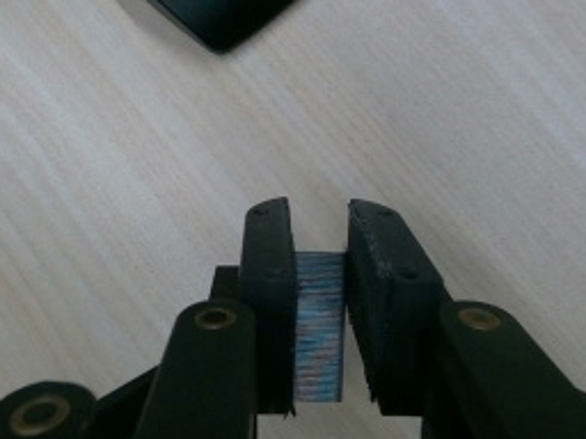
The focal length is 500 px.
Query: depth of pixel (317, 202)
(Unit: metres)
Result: 0.137 metres
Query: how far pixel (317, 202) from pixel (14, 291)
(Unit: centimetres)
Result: 9.2 centimetres
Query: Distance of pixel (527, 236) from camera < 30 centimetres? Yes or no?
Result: yes
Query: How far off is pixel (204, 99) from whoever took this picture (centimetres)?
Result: 13.9 centimetres
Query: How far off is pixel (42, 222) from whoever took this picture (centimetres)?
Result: 14.2 centimetres
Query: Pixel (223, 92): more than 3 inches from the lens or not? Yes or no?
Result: yes
